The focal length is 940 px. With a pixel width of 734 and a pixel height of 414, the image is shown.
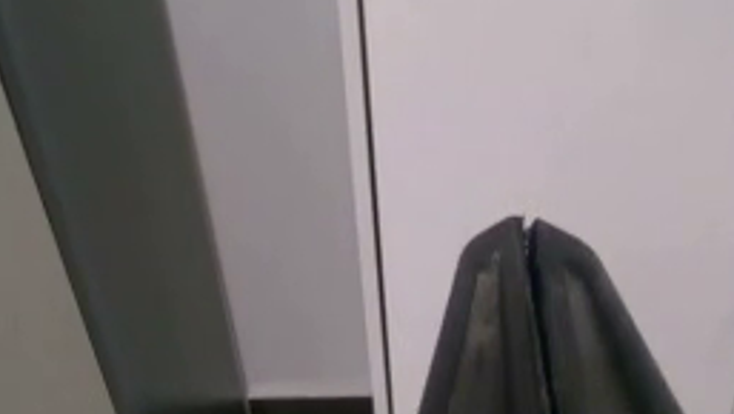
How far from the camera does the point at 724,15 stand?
0.424m

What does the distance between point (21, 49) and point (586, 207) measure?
0.287 metres

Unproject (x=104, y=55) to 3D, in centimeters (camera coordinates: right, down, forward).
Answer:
(-15.1, -8.6, 56.8)

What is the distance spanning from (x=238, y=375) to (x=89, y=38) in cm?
41.9

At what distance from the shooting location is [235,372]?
2.855ft

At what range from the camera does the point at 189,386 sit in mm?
723

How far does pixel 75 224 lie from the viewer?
52.3cm

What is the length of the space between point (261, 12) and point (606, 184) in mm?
316

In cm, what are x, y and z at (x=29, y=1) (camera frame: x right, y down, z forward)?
(-16.0, -9.7, 47.6)

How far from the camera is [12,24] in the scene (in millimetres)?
454

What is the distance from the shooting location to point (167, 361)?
669 mm

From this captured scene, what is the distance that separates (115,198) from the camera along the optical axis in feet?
1.913

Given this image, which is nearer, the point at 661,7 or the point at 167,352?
the point at 661,7

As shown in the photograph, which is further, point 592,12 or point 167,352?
point 167,352

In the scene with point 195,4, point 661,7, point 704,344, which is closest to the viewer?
point 661,7

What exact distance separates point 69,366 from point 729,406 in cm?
40.6

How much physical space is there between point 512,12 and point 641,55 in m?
0.065

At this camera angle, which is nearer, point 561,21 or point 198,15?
point 561,21

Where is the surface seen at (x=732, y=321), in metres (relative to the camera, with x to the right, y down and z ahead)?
(0.213, 0.066, 0.528)

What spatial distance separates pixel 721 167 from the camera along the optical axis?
18.48 inches

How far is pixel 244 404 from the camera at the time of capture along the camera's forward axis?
0.905 metres

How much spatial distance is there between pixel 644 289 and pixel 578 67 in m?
0.146

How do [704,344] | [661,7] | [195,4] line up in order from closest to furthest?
[661,7]
[704,344]
[195,4]
